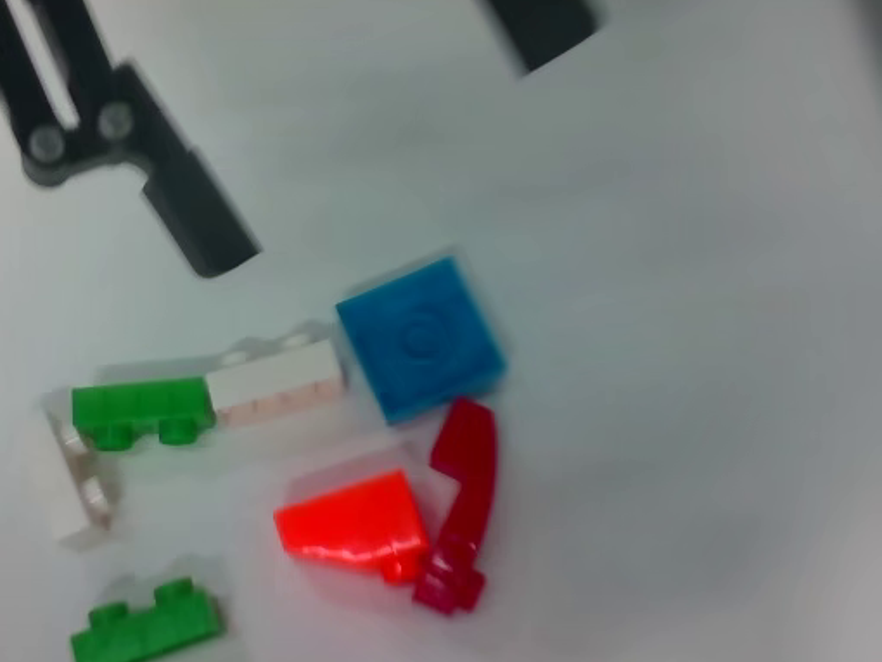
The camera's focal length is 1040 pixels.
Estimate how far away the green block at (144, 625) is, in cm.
22.3
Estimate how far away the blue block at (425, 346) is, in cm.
26.2
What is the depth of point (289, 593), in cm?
24.8
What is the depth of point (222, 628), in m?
0.247
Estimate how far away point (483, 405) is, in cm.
25.8
